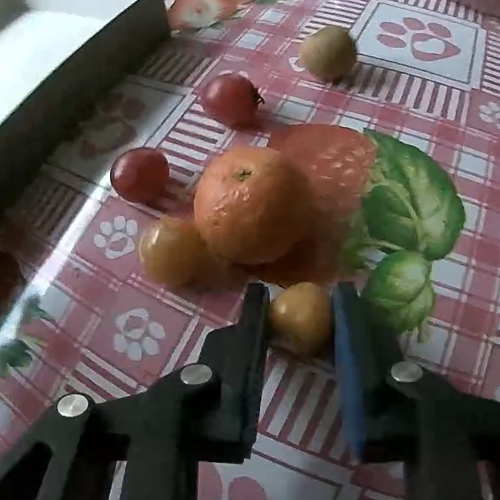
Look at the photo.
To slide the orange located at [250, 199] away from the red fruit located at [140, 170], which way should I push it, left or right, from the camera's view?
A: right
B: left
A
If this photo were turned upside down, would the orange located at [250, 199] show up to the left or right of the red fruit located at [140, 170]?
A: right
B: left
B
